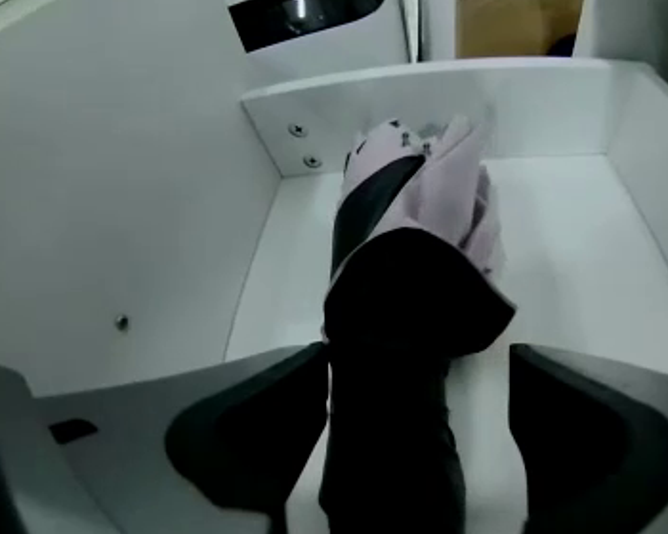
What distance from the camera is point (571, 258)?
158 millimetres

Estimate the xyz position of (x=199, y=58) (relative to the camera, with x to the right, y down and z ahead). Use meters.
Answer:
(-0.096, -0.128, 0.156)

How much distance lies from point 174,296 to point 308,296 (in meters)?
0.085

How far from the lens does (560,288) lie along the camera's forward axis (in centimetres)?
15.5

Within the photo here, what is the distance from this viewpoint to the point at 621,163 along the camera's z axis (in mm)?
146

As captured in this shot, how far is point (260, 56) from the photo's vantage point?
49.6cm

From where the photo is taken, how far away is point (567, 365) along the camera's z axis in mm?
60

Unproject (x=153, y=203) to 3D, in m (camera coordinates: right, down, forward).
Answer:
(-0.101, -0.031, 0.152)

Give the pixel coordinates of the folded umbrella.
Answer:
[407,287]

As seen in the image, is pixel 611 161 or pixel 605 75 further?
pixel 611 161

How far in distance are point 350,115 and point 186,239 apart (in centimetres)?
14.1

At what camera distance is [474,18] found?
0.208 m

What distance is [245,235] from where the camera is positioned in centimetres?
22.7

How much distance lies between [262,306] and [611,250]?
10.13 inches

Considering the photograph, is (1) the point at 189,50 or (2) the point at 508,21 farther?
(2) the point at 508,21

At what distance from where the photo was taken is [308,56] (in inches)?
19.73

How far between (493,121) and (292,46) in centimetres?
49.6

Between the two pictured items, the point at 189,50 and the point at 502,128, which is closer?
the point at 189,50
